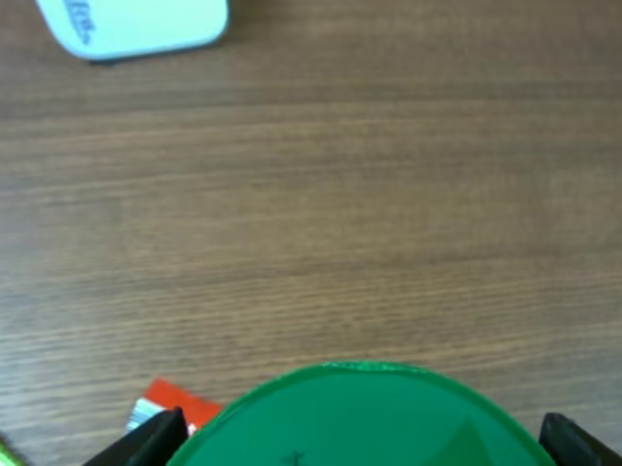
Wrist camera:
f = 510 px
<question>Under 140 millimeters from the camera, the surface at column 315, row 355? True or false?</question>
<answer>False</answer>
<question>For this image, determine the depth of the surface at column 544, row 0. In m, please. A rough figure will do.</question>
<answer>0.33 meters</answer>
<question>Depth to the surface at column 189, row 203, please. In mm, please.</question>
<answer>254 millimeters</answer>
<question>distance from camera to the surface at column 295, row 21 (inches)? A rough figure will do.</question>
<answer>12 inches</answer>
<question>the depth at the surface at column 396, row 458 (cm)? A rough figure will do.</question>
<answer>7 centimeters</answer>
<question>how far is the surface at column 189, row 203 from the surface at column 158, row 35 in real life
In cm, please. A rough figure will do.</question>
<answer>10 centimeters</answer>
